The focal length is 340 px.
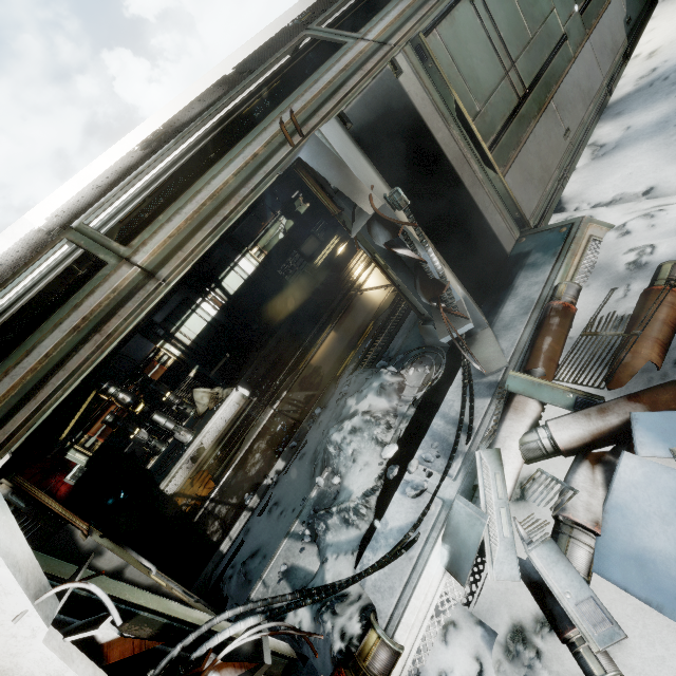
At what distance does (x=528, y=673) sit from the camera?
2.07 metres

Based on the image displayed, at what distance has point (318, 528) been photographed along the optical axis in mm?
3465

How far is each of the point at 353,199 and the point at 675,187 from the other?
4.19 metres

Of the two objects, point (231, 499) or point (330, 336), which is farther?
point (330, 336)

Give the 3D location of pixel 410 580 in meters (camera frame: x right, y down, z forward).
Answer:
(0.57, 1.91, 2.67)

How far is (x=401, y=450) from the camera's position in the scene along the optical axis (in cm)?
360

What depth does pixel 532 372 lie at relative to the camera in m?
3.10

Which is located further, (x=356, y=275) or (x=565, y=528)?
(x=356, y=275)

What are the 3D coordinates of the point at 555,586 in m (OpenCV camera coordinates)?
(1.33, 1.53, 2.07)

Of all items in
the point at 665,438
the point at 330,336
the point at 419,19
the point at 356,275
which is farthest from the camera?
the point at 356,275

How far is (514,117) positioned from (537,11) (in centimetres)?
172

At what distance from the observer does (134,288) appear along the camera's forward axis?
2539 mm

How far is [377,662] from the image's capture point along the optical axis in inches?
91.7

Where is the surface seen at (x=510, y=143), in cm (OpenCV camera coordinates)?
(220, -248, 430)

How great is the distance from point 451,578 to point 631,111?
22.8 feet

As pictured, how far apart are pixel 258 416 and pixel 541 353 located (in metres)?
6.22

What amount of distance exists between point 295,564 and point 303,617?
2.05 feet

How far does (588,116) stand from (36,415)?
7882 mm

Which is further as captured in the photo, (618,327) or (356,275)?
(356,275)

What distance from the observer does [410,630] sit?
2.50 metres

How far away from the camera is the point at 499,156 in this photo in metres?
4.18

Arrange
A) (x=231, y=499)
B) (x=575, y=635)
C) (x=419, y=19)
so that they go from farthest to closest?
(x=231, y=499), (x=419, y=19), (x=575, y=635)

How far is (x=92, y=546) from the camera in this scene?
2307mm
